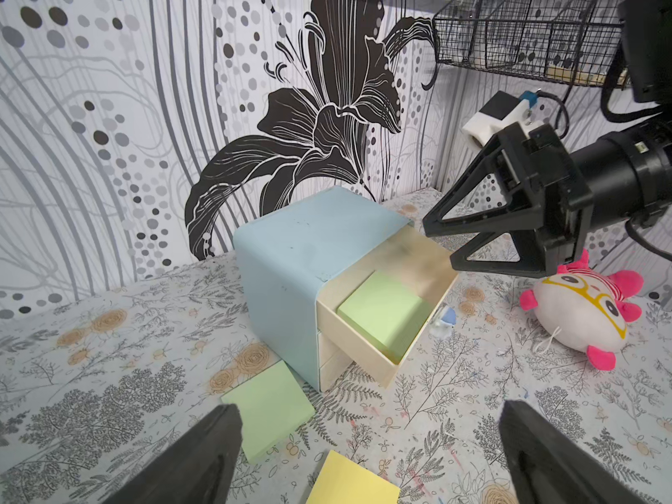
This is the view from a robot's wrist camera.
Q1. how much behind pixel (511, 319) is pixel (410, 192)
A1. approximately 398 millimetres

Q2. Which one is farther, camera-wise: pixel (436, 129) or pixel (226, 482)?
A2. pixel (436, 129)

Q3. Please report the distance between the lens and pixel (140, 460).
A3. approximately 302 millimetres

